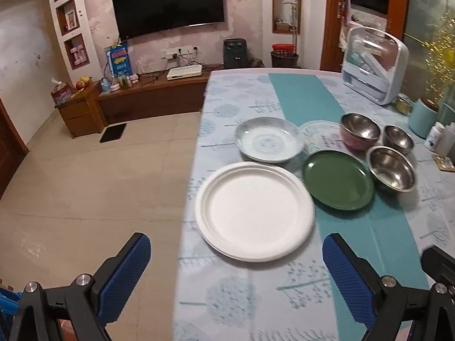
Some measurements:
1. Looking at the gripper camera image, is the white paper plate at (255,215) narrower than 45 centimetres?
Yep
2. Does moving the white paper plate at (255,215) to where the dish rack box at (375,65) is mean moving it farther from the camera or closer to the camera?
Farther
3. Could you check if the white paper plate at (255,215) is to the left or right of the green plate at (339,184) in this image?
Left
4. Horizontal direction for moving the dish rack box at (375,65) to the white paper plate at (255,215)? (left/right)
Left
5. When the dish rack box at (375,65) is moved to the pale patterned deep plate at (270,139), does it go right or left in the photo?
Left
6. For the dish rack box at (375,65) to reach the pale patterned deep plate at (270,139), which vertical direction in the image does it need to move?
Down
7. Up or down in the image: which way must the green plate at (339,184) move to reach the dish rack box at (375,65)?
Up
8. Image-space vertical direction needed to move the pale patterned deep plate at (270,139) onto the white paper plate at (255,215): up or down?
Down
